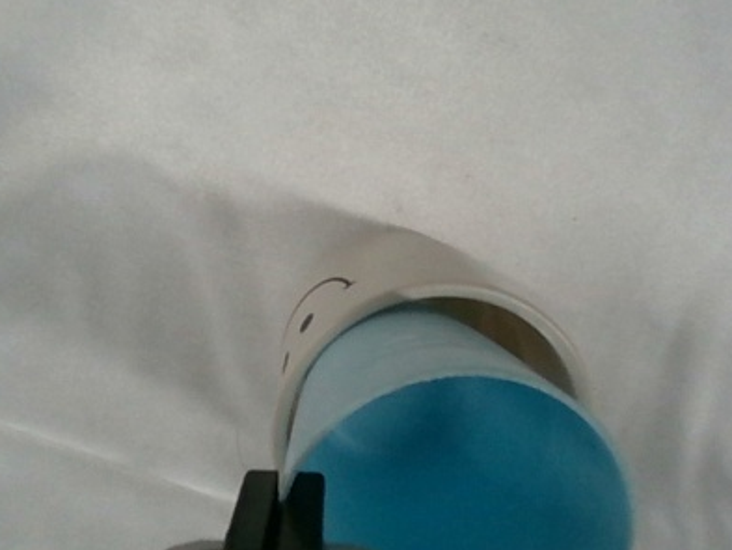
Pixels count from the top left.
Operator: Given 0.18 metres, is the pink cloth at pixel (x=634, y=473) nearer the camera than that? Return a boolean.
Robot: Not in this picture.
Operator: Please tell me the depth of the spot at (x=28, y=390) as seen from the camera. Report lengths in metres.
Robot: ~0.278 metres.
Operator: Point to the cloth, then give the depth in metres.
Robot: (x=101, y=86), 0.251 metres
